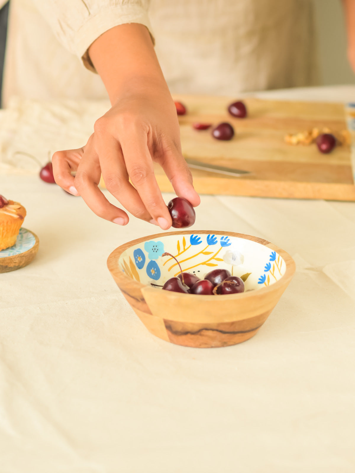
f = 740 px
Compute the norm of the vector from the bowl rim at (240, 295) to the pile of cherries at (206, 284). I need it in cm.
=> 5.5
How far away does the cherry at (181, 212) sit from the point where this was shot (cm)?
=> 63.2
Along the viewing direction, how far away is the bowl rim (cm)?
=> 53.7
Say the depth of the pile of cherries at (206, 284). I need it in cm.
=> 58.6
